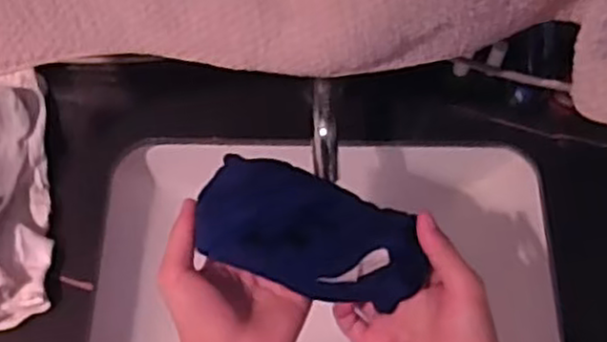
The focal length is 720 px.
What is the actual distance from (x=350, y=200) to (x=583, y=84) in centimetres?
16.7

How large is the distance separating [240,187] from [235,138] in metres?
0.284

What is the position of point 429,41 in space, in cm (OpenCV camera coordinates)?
(8.2, -8.3, 46.0)

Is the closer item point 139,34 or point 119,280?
point 139,34

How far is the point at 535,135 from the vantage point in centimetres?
73.7

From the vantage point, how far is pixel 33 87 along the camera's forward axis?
2.305 feet

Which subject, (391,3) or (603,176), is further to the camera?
(603,176)

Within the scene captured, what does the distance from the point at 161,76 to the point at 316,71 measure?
1.112 ft

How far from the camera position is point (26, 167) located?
2.246 ft

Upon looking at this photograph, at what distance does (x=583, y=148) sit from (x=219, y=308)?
446 millimetres

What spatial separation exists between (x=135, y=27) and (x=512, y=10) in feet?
0.825

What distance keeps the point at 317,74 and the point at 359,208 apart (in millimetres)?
96

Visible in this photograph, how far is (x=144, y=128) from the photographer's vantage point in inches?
31.29

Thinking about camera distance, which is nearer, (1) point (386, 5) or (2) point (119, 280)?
(1) point (386, 5)

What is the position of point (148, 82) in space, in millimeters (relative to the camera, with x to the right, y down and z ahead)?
(-169, -96, 784)

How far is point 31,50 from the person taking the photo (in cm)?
51.5

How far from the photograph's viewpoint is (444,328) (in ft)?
1.558

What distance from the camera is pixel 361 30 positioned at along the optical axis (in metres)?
0.435

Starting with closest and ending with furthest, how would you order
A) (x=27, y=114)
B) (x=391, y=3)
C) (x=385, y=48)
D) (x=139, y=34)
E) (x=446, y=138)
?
(x=391, y=3)
(x=385, y=48)
(x=139, y=34)
(x=27, y=114)
(x=446, y=138)

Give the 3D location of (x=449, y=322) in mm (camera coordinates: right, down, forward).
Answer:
(95, 98, 471)

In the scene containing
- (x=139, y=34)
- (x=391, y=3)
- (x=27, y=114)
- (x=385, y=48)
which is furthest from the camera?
(x=27, y=114)

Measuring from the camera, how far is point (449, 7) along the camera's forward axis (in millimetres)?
415

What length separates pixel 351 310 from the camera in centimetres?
52.5
